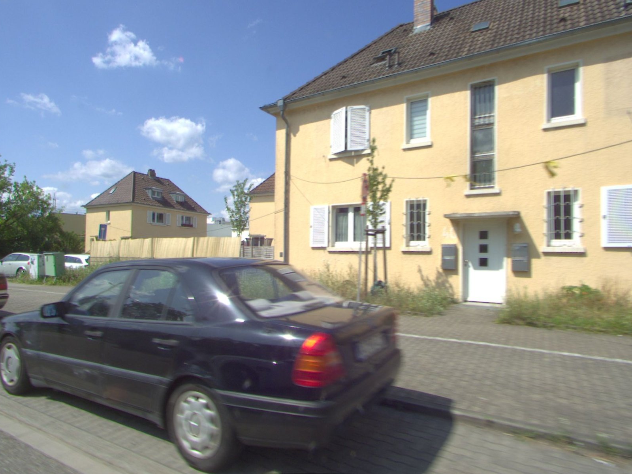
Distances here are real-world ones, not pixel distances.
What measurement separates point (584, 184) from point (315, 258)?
7.45 metres

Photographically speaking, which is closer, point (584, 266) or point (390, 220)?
point (584, 266)

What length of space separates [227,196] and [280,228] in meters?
8.07

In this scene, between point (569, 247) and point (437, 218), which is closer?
point (569, 247)

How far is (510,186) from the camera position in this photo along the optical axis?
10.0m

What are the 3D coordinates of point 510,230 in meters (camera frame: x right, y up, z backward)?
(4.91, 0.16, -9.95)

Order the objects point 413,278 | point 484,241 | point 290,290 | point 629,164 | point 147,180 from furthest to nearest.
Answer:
point 147,180 > point 413,278 > point 484,241 > point 629,164 > point 290,290

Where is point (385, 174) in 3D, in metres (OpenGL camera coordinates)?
(2.08, 1.79, -11.72)

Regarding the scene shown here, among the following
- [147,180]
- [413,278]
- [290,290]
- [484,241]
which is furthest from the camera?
[147,180]

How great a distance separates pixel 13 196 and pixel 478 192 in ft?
112

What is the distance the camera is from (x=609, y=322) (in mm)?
6906

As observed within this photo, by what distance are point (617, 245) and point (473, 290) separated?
10.7 feet

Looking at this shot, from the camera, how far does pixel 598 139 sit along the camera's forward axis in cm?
911

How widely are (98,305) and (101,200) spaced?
4503 cm

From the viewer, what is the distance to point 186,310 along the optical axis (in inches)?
188

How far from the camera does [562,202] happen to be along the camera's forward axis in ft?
31.3

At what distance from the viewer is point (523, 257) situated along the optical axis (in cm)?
969

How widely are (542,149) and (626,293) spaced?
364 cm

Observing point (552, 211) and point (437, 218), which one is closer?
point (552, 211)

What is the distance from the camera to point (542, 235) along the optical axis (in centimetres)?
959

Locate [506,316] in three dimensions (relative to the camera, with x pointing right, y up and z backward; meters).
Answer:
(3.69, -1.48, -7.59)

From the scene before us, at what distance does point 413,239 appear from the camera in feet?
37.6

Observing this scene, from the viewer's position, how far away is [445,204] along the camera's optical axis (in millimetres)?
10798
